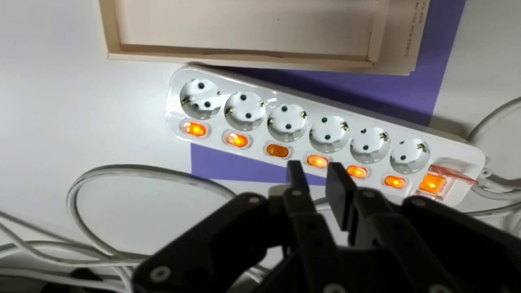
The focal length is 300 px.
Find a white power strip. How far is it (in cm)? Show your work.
Pixel: (243, 116)
Edges: (169, 95), (471, 181)
Span in pixels = √((471 − 169)² + (181 − 95)²) = 314 px
Actual span ≈ 29.6 cm
Distance from the camera = focal length × actual span ÷ span in pixels = 300 × 29.6 ÷ 314 = 28.3 cm
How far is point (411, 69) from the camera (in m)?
0.27
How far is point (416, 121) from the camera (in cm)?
32.2
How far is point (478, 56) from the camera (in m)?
0.30
